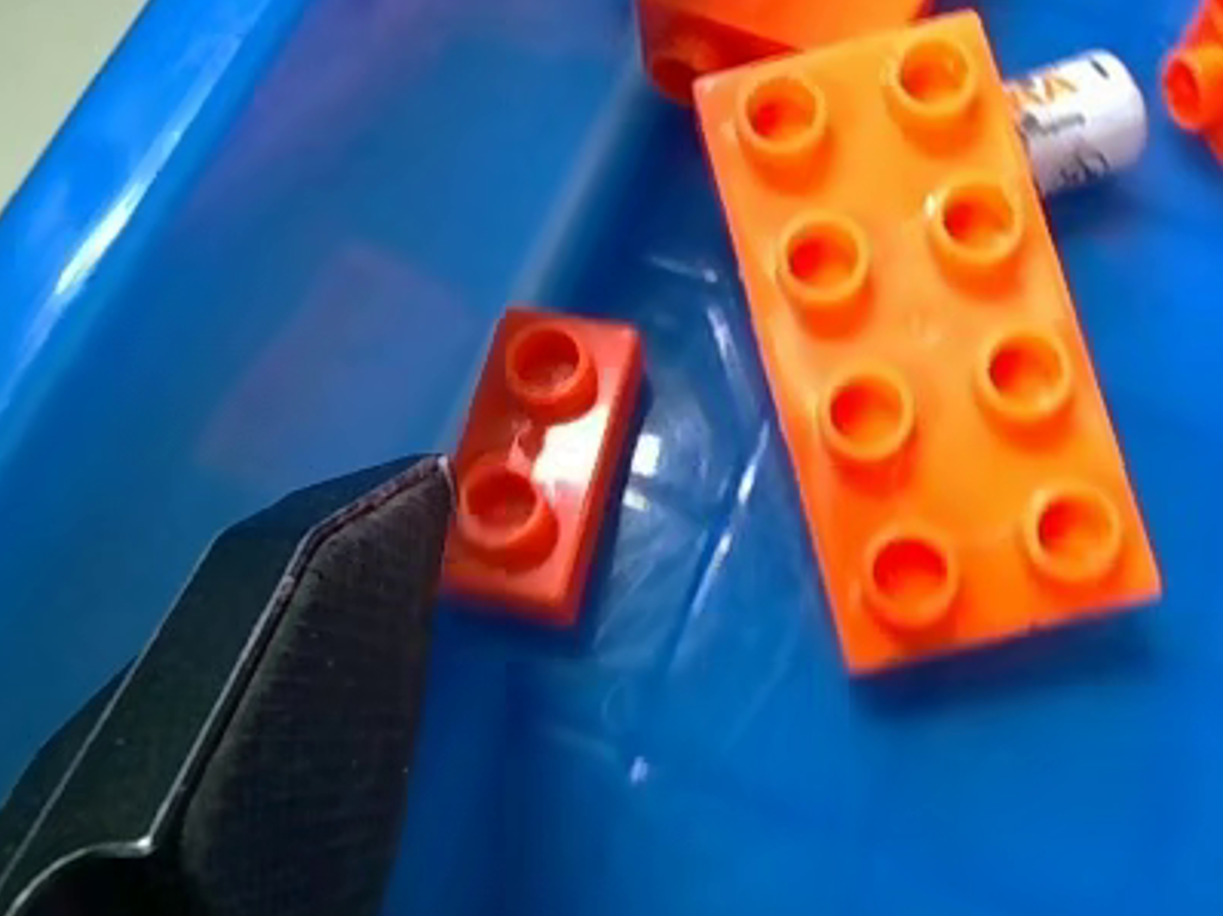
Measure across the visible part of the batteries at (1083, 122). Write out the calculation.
Real span ≈ 1.3 cm
Opposite edges: (1063, 60), (1102, 176)
Span in pixels = sqrt((1102 - 1063)^2 + (176 - 60)^2) = 122 px
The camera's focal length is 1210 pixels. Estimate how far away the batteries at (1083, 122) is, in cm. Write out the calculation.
Distance from the camera = focal length * real span / span in pixels = 1210 * 1.3 / 122 = 12.9 cm
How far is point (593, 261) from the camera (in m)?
0.133
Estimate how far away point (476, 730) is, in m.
0.113
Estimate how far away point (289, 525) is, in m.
0.078
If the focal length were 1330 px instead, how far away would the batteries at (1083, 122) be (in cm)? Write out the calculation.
Distance from the camera = focal length * real span / span in pixels = 1330 * 1.3 / 122 = 14.2 cm
